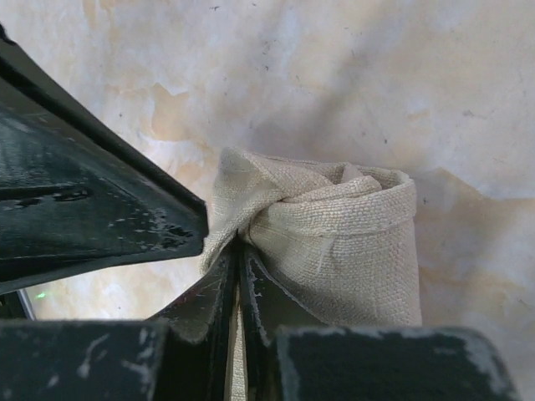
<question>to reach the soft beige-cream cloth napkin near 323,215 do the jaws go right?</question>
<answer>yes</answer>
